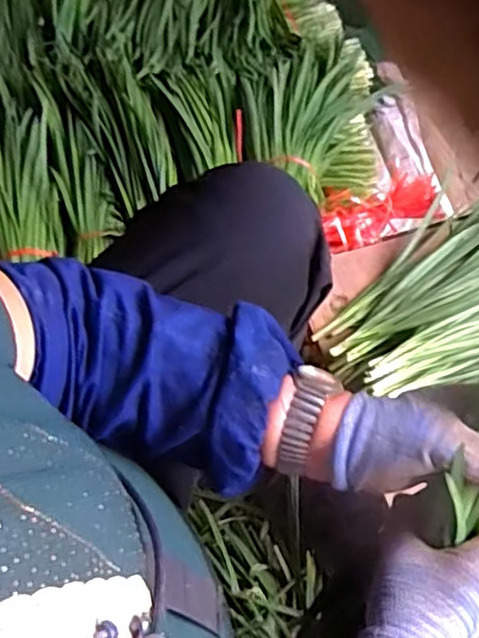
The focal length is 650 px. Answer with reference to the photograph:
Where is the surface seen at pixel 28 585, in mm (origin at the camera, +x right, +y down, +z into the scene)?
(-83, 106, 257)

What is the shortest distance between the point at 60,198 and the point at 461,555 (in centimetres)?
73.1

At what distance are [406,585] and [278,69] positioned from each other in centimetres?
80.9

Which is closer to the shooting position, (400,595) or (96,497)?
(96,497)

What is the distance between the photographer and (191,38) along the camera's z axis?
1.01 m

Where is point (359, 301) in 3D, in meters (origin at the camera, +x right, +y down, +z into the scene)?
(0.140, -0.018, 0.743)

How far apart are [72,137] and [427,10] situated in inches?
31.88

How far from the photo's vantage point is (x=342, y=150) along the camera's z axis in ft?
3.21

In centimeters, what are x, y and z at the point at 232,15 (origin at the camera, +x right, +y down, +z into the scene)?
(-0.6, -46.1, 103.3)

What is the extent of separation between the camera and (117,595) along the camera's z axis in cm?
29.3

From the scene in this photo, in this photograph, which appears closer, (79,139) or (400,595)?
(400,595)

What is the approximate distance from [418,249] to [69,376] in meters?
0.51

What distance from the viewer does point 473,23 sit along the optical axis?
1.30 m

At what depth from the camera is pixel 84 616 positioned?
0.895 ft

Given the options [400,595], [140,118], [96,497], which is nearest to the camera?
[96,497]

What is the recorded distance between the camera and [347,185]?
0.97m

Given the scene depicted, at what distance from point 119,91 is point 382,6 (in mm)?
689

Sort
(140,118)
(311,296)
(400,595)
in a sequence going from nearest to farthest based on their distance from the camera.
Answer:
(400,595)
(311,296)
(140,118)

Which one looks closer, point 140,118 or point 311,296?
point 311,296

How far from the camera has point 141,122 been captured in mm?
943

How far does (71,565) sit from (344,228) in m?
0.59

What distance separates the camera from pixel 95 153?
94.1cm

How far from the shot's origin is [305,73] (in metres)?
1.00
